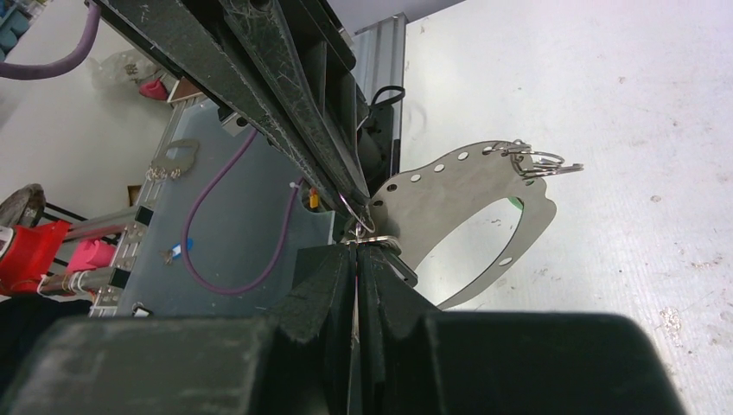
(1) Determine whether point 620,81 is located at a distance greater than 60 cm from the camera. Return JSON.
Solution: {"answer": false}
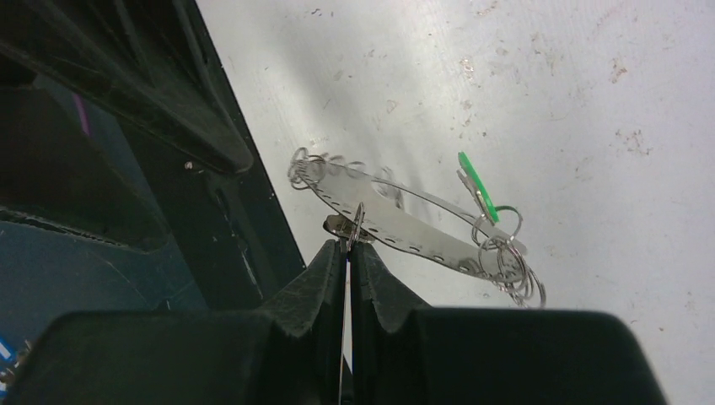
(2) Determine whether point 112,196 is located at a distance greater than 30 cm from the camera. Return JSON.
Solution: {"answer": false}
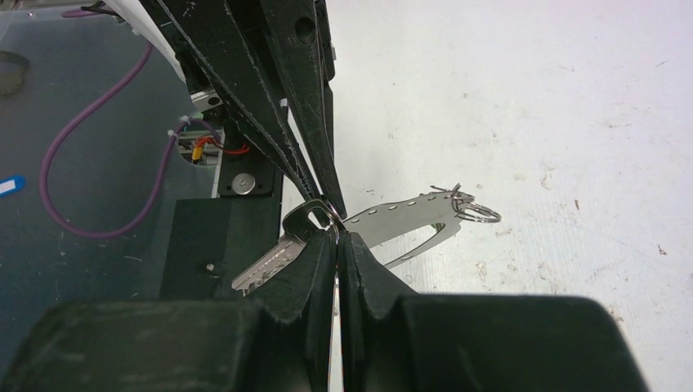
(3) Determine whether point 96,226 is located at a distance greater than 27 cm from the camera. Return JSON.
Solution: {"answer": true}
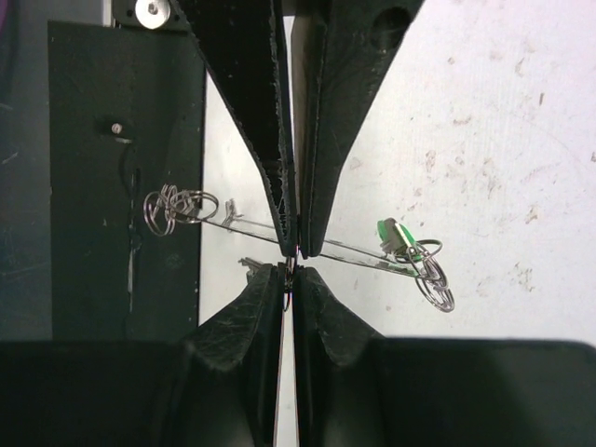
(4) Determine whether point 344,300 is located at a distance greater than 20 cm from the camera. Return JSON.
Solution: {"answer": true}
